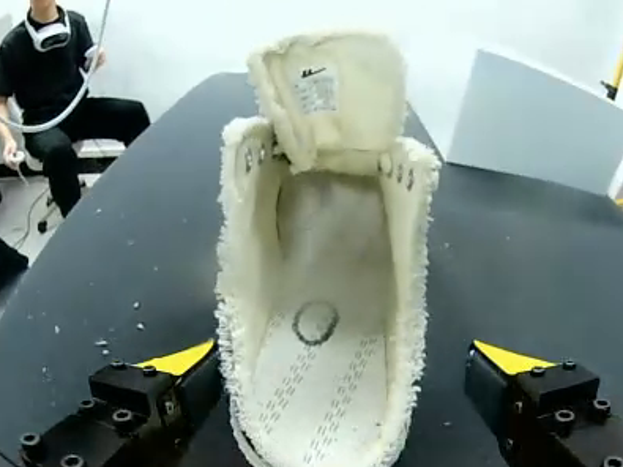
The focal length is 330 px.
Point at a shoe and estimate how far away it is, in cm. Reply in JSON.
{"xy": [330, 363], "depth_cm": 14.7}
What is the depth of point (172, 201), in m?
0.249
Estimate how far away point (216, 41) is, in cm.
119.3
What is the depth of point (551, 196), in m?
0.361
